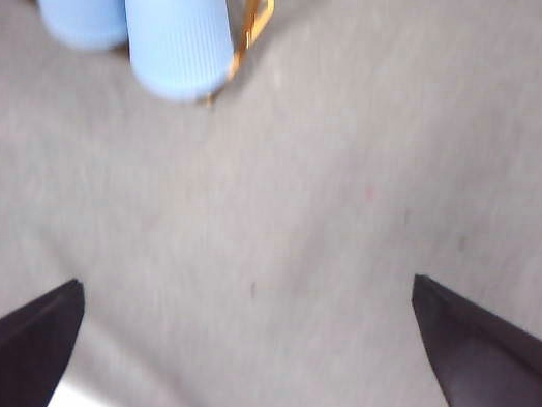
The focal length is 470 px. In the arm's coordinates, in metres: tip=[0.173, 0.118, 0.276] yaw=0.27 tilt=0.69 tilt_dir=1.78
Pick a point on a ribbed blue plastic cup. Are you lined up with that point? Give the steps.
Ribbed blue plastic cup: pixel (182, 50)
Going straight down, the gripper lands at: (229, 319)
Gap right in the picture: about -0.039 m
Gap up in the picture: about 0.173 m
Picture right, in the arm's axes = (cos(yaw), sin(yaw)) = (cos(0.27), sin(0.27)) = (0.964, 0.267)
Picture up, in the arm's axes = (-sin(yaw), cos(yaw)) = (-0.267, 0.964)
Move = gap right * picture right + gap up * picture up = -0.039 * (0.964, 0.267) + 0.173 * (-0.267, 0.964) = (-0.084, 0.156) m
New position = tip + move = (0.173, 0.118) + (-0.084, 0.156) = (0.089, 0.274) m
Distance to move = sqrt((-0.084)^2 + 0.156^2) = 0.177 m
Lined up (within 0.02 m)? 0.177 >= 0.02, so no
